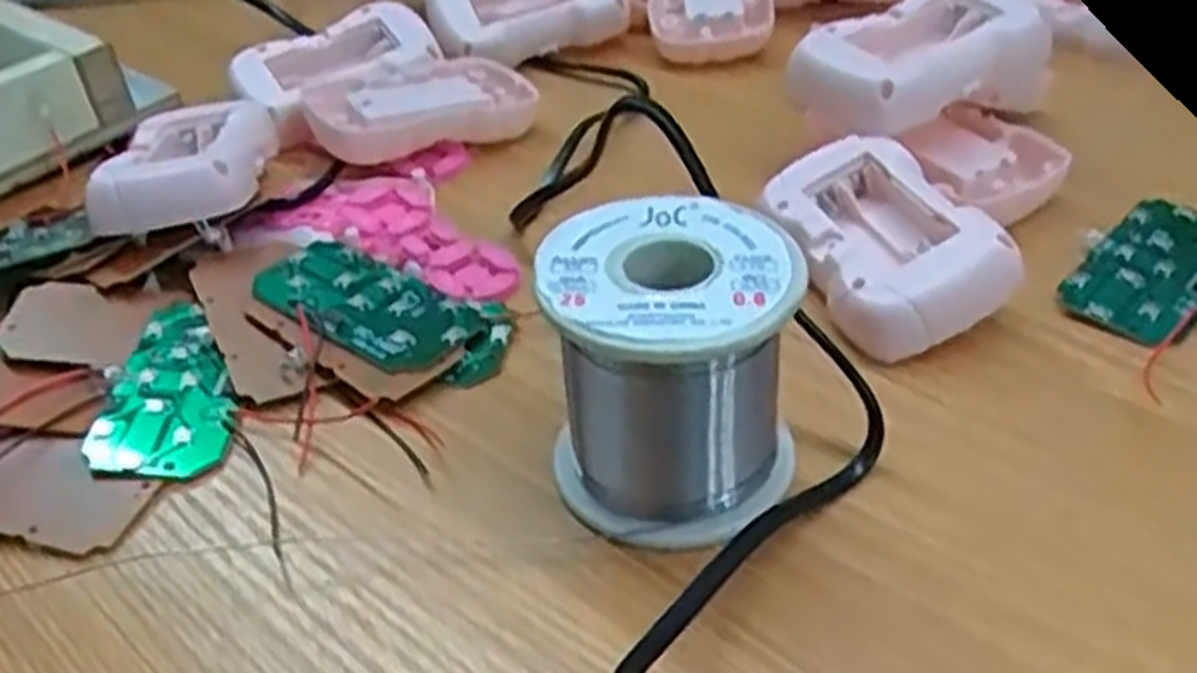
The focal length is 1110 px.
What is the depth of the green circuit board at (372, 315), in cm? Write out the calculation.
Edges: (272, 264), (456, 349)
Actual size ≈ 6.4 cm
Apparent size = √((456 − 272)² + (349 − 264)²) = 203 px
Distance = focal length × actual size ÷ apparent size = 1110 × 6.4 ÷ 203 = 35.0 cm
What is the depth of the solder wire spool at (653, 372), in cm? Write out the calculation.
Edges: (669, 194), (669, 549)
Actual size ≈ 8.8 cm
Apparent size = 549 − 194 = 355 px
Distance = focal length × actual size ÷ apparent size = 1110 × 8.8 ÷ 355 = 27.5 cm
